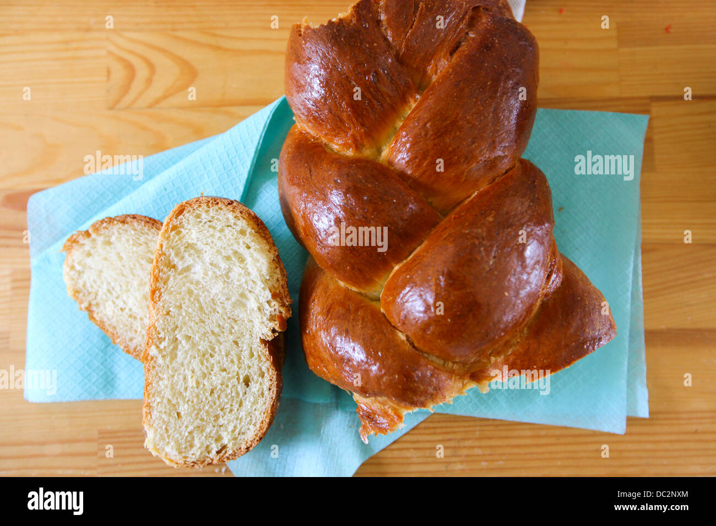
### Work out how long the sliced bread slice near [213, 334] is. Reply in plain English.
It measures roughly 13.3 cm.

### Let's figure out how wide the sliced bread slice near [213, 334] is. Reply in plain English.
Somewhere near 6.6 cm.

